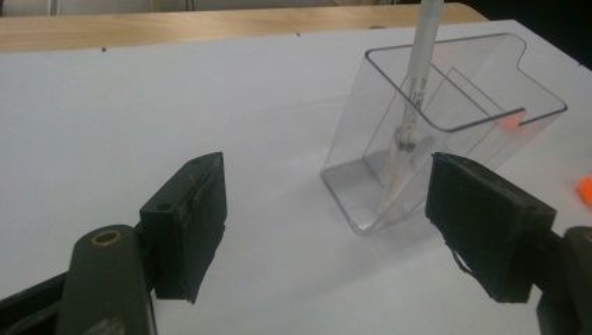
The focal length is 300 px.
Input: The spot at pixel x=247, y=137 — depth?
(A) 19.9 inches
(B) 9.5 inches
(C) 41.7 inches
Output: B
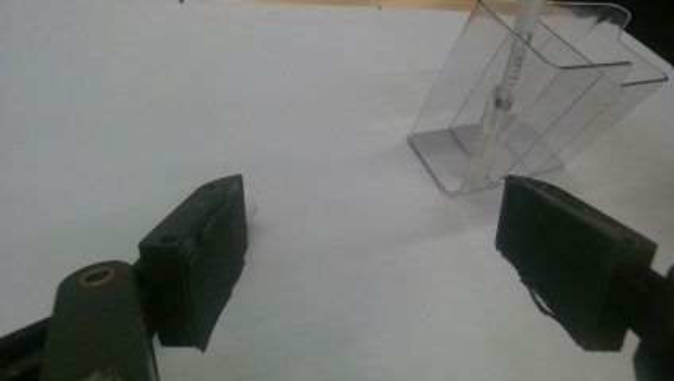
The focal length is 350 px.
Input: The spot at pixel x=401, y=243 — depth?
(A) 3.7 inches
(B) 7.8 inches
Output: B
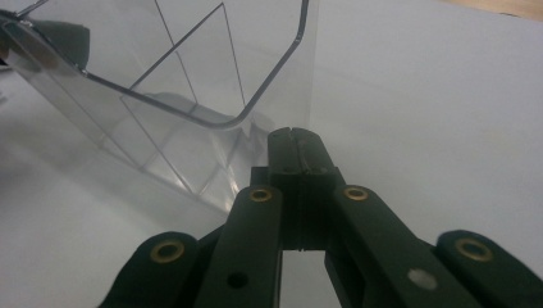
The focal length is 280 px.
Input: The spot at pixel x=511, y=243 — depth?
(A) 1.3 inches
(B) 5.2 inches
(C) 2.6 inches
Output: B
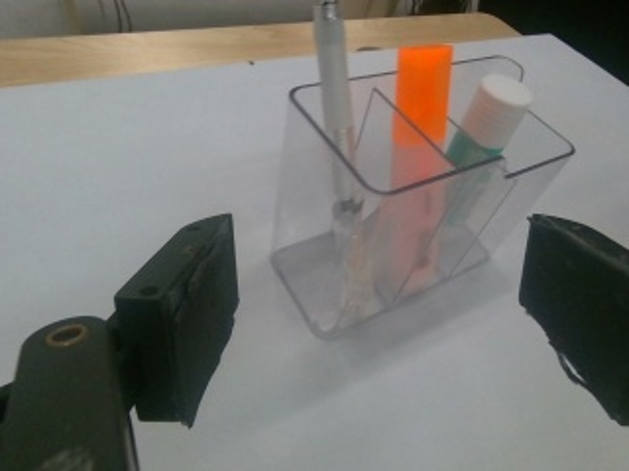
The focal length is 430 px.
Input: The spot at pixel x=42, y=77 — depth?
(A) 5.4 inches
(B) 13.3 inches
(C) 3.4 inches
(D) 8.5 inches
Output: B
